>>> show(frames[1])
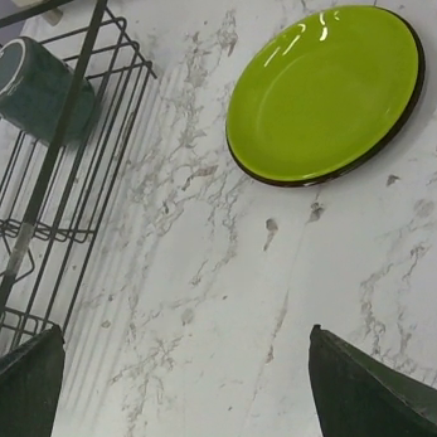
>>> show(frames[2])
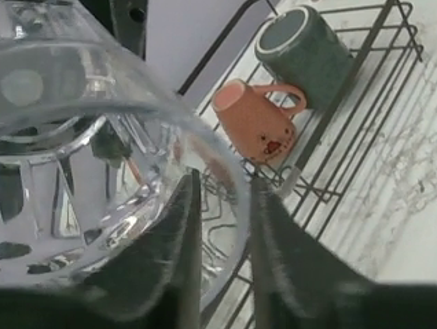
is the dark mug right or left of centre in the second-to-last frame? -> left
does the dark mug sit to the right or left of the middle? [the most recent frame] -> right
